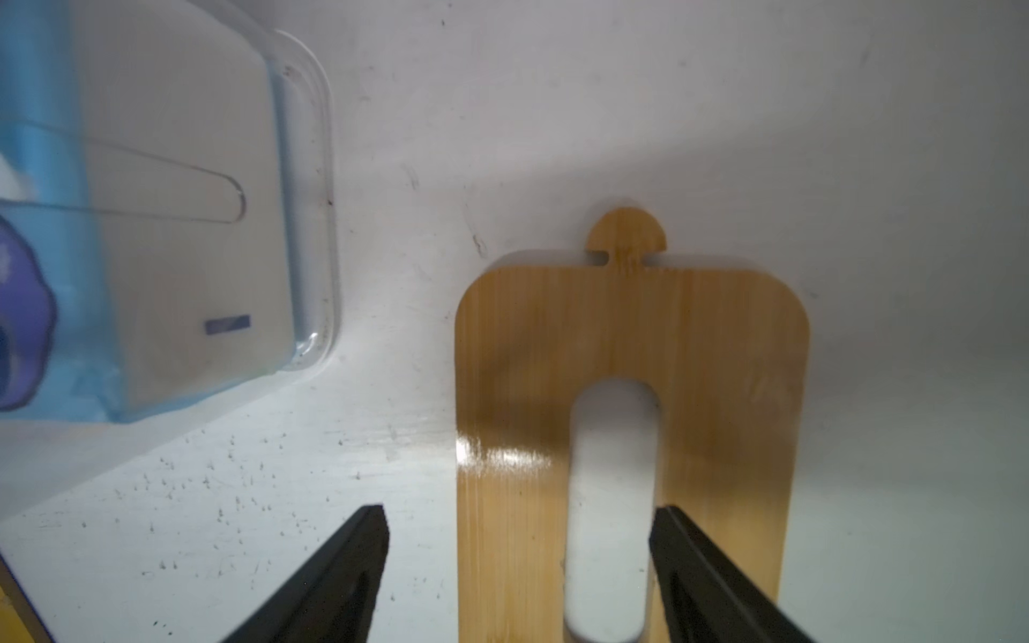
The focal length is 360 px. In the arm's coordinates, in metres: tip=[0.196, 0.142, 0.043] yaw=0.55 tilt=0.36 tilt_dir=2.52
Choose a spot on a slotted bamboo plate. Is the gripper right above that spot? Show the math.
Slotted bamboo plate: at (705, 333)
Where the gripper would land: (531, 463)
Gap right in the image ~ 0.054 m
Gap up in the image ~ 0.044 m
Image right, in the arm's axes = (cos(yaw), sin(yaw)) = (cos(0.55), sin(0.55)) = (0.853, 0.523)
Image up, in the arm's axes = (-sin(yaw), cos(yaw)) = (-0.523, 0.853)
Move = gap right * image right + gap up * image up = 0.054 * (0.853, 0.523) + 0.044 * (-0.523, 0.853) = (0.023, 0.066) m
Goal = tip + move = (0.196, 0.142) + (0.023, 0.066) = (0.219, 0.208) m
Length of the move = sqrt(0.023**2 + 0.066**2) = 0.070 m
Lined up (within 0.02 m)? 0.070 >= 0.02, so no
